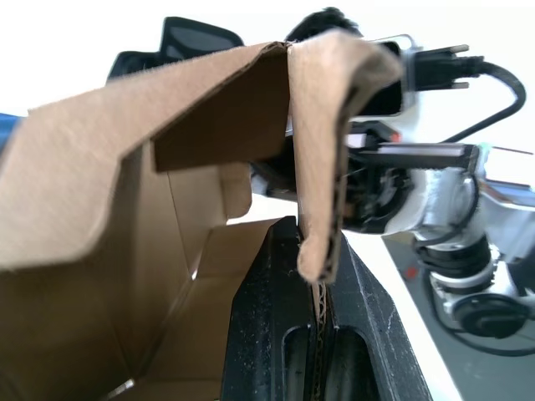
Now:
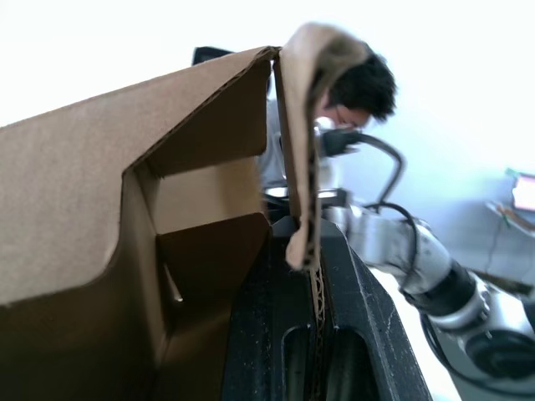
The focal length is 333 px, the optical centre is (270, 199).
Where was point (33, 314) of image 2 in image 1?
on the gripper
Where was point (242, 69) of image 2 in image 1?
on the gripper
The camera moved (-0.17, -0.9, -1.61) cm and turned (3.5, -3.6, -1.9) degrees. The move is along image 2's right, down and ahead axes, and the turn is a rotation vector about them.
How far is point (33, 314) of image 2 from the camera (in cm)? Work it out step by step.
Match in image 1: it moves with the camera, so can't triangulate
Depth ≈ 6.9 cm
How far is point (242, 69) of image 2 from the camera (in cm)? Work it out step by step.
Match in image 1: it moves with the camera, so can't triangulate
Depth ≈ 6.2 cm
